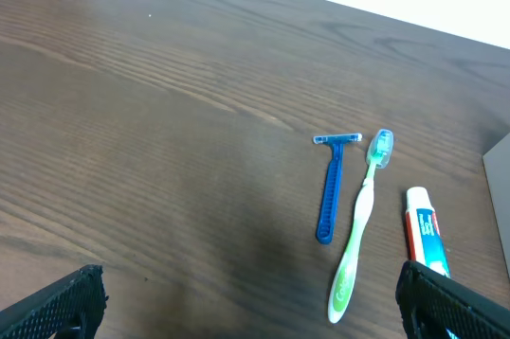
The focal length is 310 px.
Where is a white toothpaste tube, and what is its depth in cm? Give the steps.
Position in the image: (425, 237)
Edge pixels: (407, 236), (439, 230)
Apparent size = sqrt((439 - 407)^2 + (236 - 230)^2) = 33 px
Actual size ≈ 2.4 cm
Depth = focal length * actual size / apparent size = 310 * 2.4 / 33 = 22.5 cm
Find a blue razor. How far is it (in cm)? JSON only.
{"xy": [330, 189], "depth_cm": 26.2}
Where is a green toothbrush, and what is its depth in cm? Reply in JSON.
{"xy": [358, 231], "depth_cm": 24.1}
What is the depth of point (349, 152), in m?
0.300
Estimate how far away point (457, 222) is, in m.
0.265
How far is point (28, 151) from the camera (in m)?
0.252
